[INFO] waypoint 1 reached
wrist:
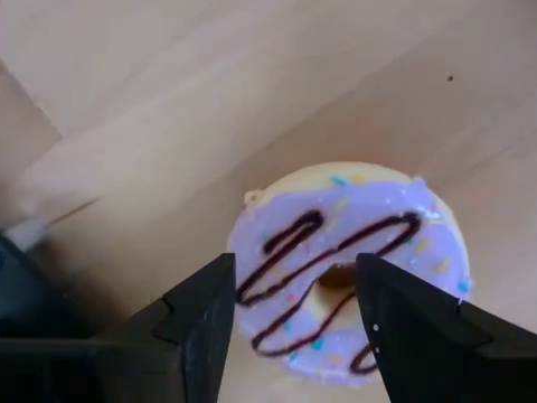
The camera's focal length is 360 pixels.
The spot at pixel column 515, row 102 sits 12.0 centimetres from the camera.
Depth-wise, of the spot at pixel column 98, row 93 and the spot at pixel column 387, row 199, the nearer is the spot at pixel column 387, row 199.
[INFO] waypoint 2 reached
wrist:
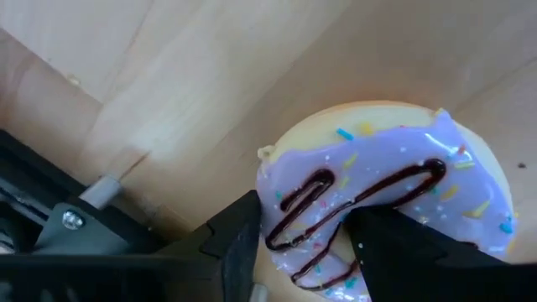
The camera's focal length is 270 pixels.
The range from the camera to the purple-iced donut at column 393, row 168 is 7.6 centimetres.
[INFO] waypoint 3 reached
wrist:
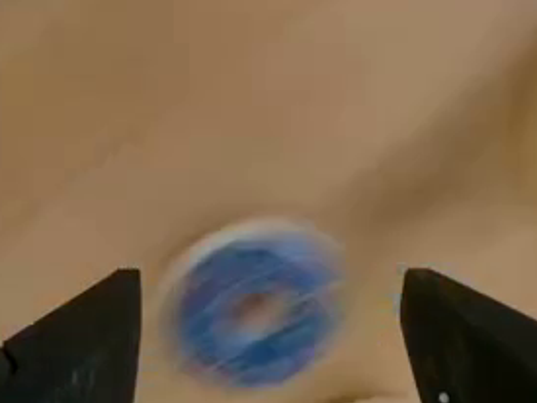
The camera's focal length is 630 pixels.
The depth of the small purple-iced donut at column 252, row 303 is 19.2 centimetres.
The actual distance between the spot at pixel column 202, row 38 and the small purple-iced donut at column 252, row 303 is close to 8.0 centimetres.
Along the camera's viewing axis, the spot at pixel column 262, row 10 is 16.0 centimetres out.
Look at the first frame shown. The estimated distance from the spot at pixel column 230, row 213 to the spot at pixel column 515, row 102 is 10.5 centimetres.
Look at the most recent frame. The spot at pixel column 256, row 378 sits 20.4 centimetres from the camera.
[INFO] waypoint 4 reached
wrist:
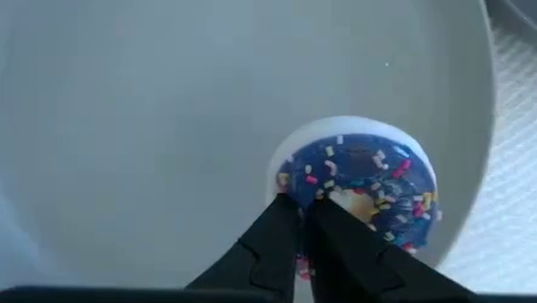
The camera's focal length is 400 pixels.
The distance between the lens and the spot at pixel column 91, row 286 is 14.4 centimetres.
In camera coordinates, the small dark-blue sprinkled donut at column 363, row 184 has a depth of 10.1 centimetres.
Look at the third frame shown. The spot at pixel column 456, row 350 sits 8.4 centimetres from the camera.
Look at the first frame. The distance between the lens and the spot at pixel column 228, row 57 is 12.3 centimetres.
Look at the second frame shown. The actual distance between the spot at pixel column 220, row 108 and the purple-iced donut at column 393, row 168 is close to 6.6 centimetres.
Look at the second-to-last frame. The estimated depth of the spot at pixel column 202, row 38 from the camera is 16.0 centimetres.
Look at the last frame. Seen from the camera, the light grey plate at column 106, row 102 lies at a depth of 14.2 centimetres.
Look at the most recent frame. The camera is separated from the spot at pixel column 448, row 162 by 16.2 centimetres.
